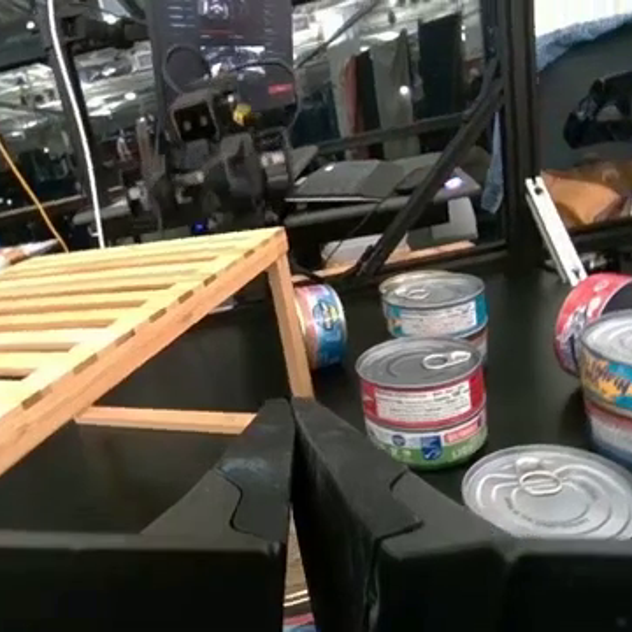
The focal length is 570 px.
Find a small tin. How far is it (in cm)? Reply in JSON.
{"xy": [418, 371], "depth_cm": 38.8}
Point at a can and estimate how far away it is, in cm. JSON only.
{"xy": [543, 490], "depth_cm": 29.7}
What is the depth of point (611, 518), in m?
0.271
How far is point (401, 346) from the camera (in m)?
0.430
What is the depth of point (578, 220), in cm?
85.9
